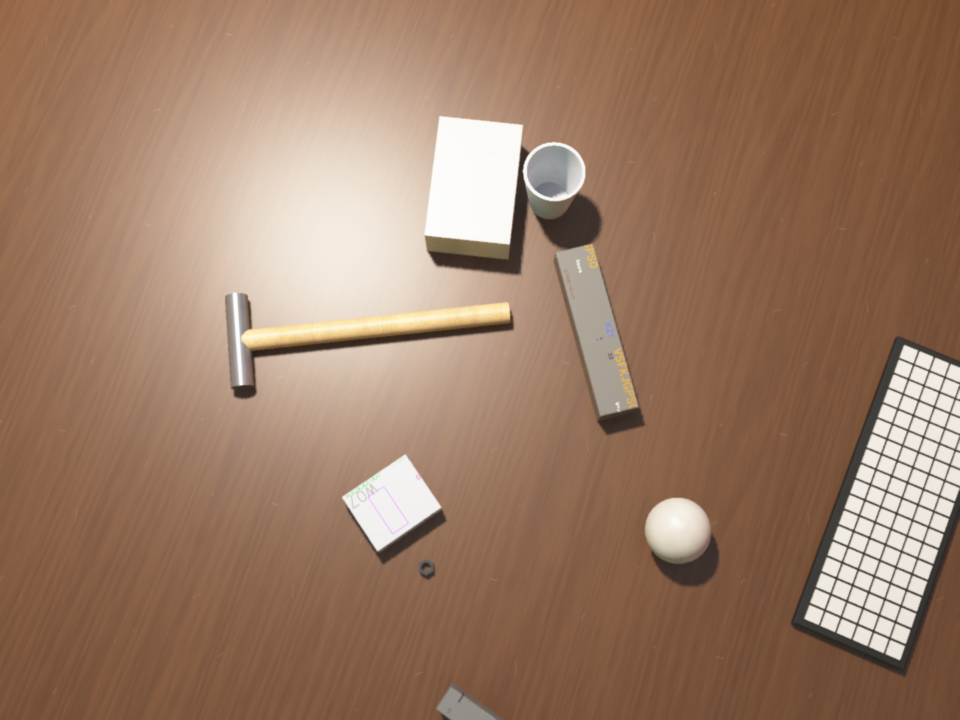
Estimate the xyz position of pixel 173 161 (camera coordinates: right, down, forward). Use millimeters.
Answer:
(-375, -243, 1392)

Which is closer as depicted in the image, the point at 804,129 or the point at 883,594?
the point at 883,594

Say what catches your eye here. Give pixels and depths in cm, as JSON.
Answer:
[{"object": "keyboard", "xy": [890, 512], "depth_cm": 128.7}, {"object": "box", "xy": [473, 188], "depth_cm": 132.2}]

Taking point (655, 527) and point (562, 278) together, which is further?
point (562, 278)

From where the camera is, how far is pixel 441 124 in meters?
1.339

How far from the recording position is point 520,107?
55.43 inches

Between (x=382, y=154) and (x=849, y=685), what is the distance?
0.820 meters

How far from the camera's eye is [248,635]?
127.5 centimetres

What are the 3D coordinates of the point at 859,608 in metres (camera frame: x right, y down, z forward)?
(0.422, 0.276, 1.265)

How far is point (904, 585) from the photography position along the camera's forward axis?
1271 millimetres

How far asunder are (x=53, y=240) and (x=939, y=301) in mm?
1064

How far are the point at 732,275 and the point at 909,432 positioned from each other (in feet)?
0.889

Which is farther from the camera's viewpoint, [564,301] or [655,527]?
[564,301]

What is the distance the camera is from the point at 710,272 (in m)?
1.364

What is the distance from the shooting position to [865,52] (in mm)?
1424

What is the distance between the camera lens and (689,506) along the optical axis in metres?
1.245

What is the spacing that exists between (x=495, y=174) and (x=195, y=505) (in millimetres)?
515

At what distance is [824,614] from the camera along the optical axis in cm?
126.7
